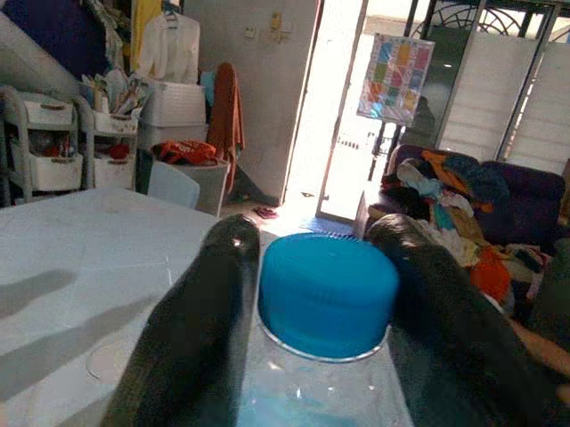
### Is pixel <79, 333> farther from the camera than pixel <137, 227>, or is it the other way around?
pixel <137, 227>

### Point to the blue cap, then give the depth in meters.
<327, 288>, 0.070 m

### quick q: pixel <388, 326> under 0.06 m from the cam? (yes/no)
No.

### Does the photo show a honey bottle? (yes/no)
No.

